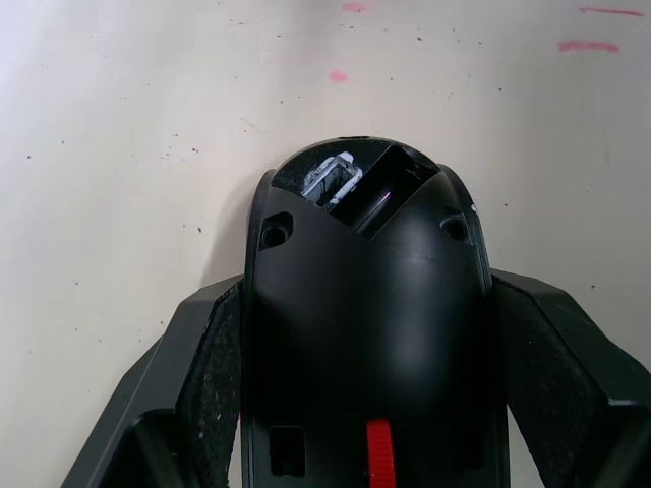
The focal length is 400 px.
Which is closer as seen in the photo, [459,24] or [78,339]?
[78,339]

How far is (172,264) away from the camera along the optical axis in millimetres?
116

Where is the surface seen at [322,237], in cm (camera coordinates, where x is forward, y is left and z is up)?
(8.9, 0.1, 0.2)

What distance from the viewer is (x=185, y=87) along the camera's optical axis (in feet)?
0.461

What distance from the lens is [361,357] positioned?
7.9 centimetres

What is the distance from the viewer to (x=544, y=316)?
0.219ft

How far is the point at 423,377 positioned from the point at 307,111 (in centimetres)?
9.5

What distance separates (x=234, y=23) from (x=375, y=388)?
0.467 ft

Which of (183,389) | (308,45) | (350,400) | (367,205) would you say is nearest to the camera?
(183,389)

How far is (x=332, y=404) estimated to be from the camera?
3.01 inches

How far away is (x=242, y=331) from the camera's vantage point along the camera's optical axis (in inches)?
3.30

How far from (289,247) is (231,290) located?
0.051ft

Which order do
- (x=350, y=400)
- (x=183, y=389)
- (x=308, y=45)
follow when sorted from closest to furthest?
(x=183, y=389)
(x=350, y=400)
(x=308, y=45)

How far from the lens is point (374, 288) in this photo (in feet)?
0.275

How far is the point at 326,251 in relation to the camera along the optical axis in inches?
3.46

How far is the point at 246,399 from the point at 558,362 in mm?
56

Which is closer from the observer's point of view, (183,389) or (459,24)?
(183,389)

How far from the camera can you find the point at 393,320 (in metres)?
0.081

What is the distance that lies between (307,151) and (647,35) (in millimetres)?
138

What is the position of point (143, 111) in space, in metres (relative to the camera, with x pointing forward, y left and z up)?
(0.137, 0.063, 0.047)

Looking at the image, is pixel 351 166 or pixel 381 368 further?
pixel 351 166

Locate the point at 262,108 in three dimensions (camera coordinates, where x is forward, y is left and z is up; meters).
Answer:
(0.136, 0.021, 0.047)

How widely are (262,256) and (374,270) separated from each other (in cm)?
2.5
